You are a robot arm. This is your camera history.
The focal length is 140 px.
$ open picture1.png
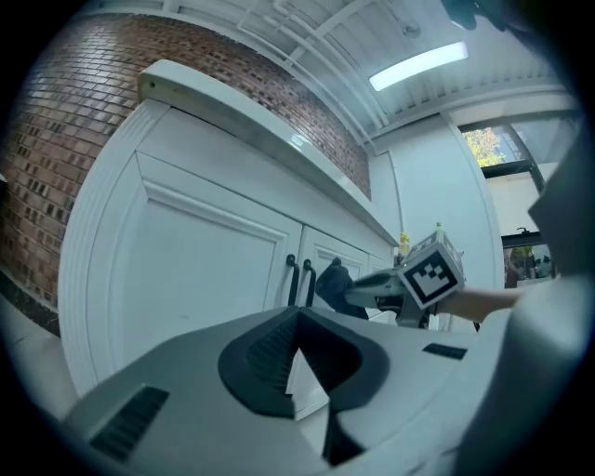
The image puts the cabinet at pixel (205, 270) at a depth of 16.3cm.
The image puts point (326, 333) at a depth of 7.2cm.
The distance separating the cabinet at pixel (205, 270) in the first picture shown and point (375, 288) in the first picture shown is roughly 25.6cm.
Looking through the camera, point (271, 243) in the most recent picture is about 23.3cm away.
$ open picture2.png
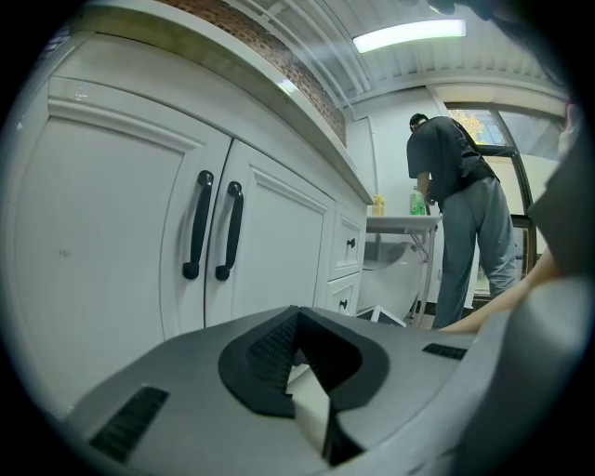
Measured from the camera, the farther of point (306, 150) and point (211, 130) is point (306, 150).
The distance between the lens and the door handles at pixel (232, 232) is 15.4cm.
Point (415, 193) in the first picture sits 130.6cm from the camera.
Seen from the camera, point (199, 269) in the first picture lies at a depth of 15.9cm.
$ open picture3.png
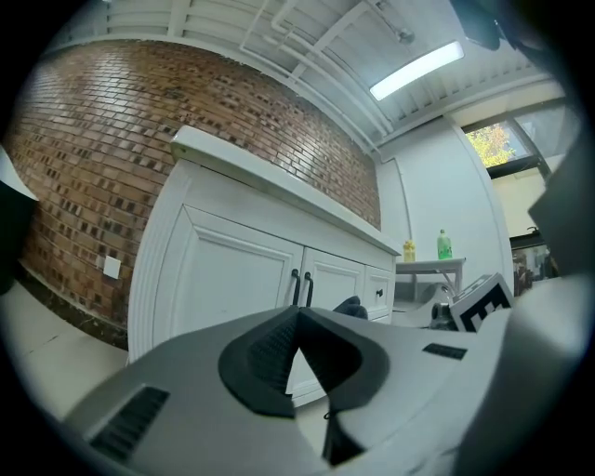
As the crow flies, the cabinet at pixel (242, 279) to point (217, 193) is 18.4cm.
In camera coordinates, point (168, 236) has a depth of 20.0cm.
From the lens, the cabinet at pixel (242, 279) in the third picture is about 26.9cm away.
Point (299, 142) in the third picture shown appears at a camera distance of 108.8cm.
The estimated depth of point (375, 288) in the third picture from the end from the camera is 20.7cm.
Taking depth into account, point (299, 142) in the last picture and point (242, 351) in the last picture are 135.7cm apart.
